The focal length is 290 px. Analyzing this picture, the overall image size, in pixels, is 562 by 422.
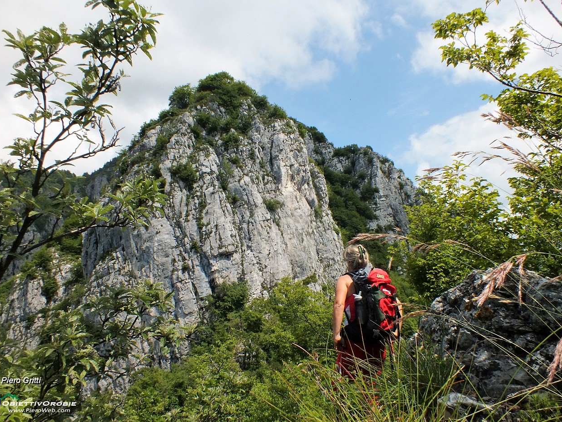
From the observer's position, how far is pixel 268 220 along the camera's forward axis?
29237 mm

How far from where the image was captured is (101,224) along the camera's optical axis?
218 cm

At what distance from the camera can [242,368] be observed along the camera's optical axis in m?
19.3

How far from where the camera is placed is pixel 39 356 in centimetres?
195

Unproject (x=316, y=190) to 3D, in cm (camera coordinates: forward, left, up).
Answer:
(3624, -445, 257)

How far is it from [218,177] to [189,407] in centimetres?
2228

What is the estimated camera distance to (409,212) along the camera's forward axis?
12.3 m

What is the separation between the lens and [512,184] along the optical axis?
4861mm

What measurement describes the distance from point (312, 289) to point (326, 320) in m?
11.4

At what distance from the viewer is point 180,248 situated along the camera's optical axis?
25.4 metres

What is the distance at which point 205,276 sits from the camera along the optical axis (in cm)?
2525

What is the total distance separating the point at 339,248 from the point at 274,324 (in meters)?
16.3

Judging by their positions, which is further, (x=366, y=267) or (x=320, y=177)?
(x=320, y=177)

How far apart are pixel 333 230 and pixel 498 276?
33.4m

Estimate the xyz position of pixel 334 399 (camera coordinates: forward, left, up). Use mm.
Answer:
(1536, -283, -985)

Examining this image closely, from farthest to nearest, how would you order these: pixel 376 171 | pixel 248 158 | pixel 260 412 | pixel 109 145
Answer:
1. pixel 376 171
2. pixel 248 158
3. pixel 260 412
4. pixel 109 145

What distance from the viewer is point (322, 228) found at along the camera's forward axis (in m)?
33.3

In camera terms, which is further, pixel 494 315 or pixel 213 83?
pixel 213 83

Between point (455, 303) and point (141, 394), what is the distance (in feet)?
53.7

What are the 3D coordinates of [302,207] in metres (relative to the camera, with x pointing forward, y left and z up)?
(32.59, -2.39, 0.40)

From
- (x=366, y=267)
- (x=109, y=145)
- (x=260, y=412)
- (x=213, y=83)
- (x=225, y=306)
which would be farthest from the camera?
(x=213, y=83)

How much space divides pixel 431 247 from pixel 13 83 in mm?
2752

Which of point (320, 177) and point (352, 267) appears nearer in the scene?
point (352, 267)
